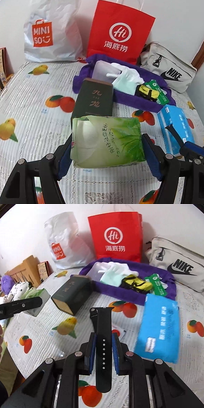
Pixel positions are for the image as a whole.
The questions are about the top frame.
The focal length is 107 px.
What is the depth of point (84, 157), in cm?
8.8
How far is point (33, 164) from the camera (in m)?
0.062
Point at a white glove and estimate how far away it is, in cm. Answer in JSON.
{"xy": [126, 75], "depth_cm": 33.9}
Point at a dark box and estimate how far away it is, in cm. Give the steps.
Location: (94, 99)
Opposite edges: (76, 100), (112, 111)
Apparent size = sqrt((112 - 76)**2 + (111 - 100)**2) = 38 px
Actual size ~ 7.8 cm
Depth = focal length * actual size / apparent size = 107 * 7.8 / 38 = 22.0 cm
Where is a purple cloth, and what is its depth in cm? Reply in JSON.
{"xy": [128, 98], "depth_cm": 30.6}
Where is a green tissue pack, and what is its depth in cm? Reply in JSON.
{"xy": [109, 141], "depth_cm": 9.8}
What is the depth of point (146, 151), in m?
0.094
